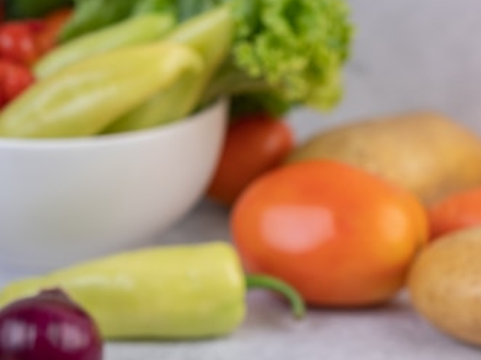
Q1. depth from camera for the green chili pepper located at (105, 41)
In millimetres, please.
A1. Approximately 898 mm.

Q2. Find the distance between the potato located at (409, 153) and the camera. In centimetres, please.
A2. Roughly 93.6 cm from the viewpoint.

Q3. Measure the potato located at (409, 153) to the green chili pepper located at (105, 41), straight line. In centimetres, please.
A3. Roughly 15.2 cm.

